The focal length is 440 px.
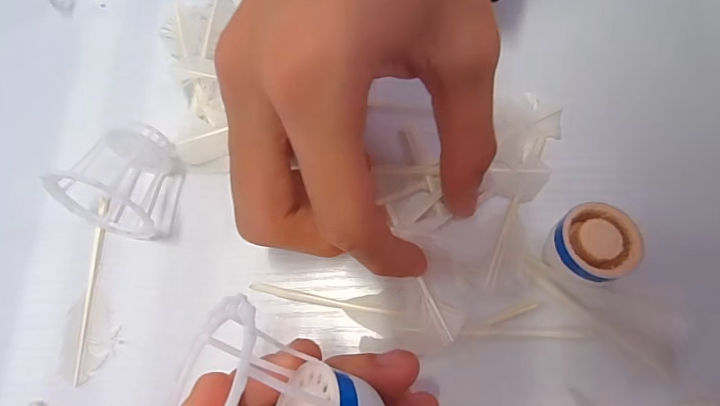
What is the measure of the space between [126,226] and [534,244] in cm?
16.3

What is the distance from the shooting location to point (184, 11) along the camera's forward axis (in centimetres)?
20.2

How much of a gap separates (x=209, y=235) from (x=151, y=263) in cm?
2.5

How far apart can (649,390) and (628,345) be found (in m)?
0.016

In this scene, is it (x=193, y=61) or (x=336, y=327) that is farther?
(x=193, y=61)

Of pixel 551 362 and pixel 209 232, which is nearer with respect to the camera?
pixel 551 362

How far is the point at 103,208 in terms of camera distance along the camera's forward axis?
18.2 cm

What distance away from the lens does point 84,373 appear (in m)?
0.164

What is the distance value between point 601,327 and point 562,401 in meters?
0.029

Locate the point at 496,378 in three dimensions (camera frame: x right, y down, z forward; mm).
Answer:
(49, 62, 156)

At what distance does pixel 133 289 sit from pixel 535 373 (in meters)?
0.155

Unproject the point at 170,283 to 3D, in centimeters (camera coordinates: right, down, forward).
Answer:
(-7.5, 3.2, 17.4)

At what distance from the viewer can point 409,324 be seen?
16.0cm

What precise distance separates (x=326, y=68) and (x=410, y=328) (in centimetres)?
9.9

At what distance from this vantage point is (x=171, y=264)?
0.577ft

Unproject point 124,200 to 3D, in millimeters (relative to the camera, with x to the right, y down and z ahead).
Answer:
(-98, -1, 183)

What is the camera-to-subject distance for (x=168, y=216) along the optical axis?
0.181 m

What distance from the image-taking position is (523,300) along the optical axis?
162 mm

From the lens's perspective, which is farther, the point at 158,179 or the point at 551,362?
the point at 158,179

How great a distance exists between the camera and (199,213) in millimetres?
182

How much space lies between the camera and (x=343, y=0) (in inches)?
4.14
